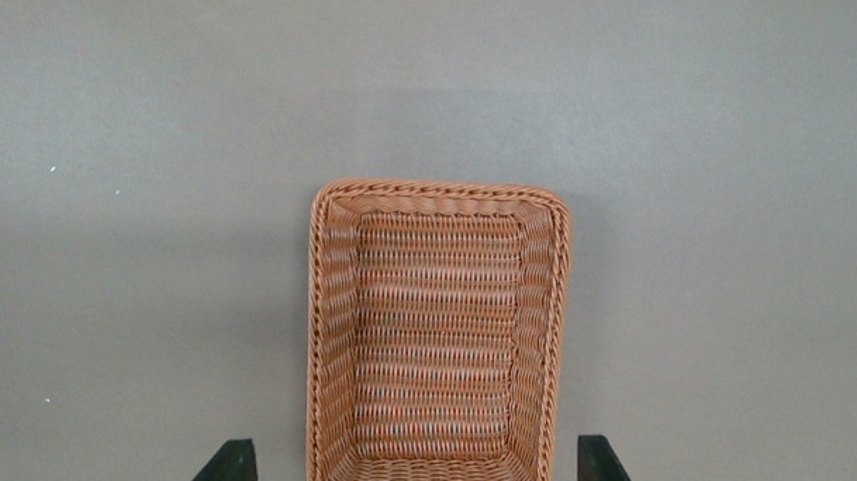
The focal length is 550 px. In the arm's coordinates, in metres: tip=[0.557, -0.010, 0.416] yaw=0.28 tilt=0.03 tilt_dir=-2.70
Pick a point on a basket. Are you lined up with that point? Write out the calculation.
Basket: pixel (439, 277)
Where the gripper would land: (449, 259)
Gap right in the picture ≈ -0.011 m
Gap up in the picture ≈ -0.019 m
Picture right, in the arm's axes = (cos(yaw), sin(yaw)) = (cos(0.28), sin(0.28)) = (0.961, 0.276)
Picture up, in the arm's axes = (-sin(yaw), cos(yaw)) = (-0.276, 0.961)
Move = gap right × picture right + gap up × picture up = -0.011 × (0.961, 0.276) + (-0.019) × (-0.276, 0.961) = (-0.005, -0.021) m
Target = tip + move = (0.557, -0.010) + (-0.005, -0.021) = (0.552, -0.031) m
Distance to move = √((-0.005)² + (-0.021)²) = 0.022 m
Lined up (within 0.02 m)? 0.022 ≥ 0.02, so no
